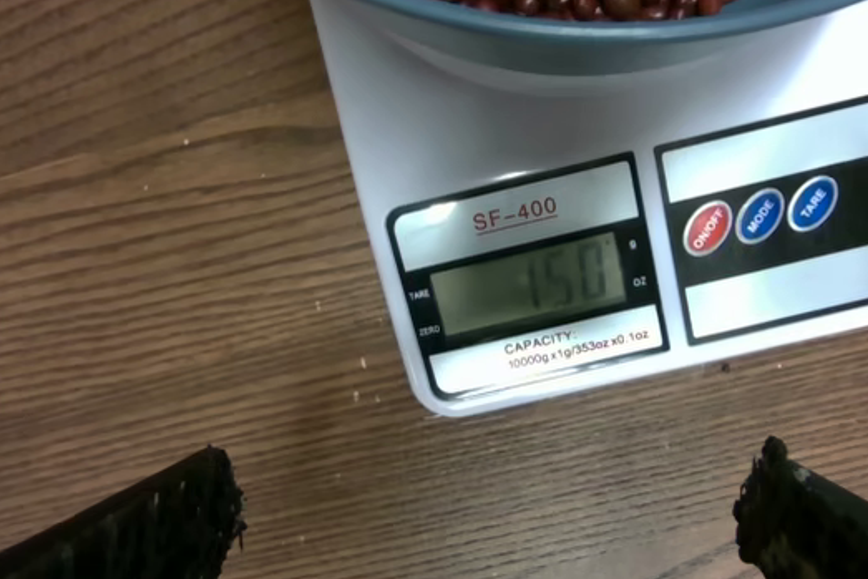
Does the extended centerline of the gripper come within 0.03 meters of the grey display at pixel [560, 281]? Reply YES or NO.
YES

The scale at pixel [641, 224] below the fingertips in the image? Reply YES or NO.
NO

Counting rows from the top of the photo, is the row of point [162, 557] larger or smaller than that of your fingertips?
larger

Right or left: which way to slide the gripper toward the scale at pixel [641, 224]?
right

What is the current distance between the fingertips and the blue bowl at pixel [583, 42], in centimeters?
~7 centimeters

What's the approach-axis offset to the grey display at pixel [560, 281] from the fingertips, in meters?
~0.06 meters

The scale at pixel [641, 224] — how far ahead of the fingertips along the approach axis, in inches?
~3 inches

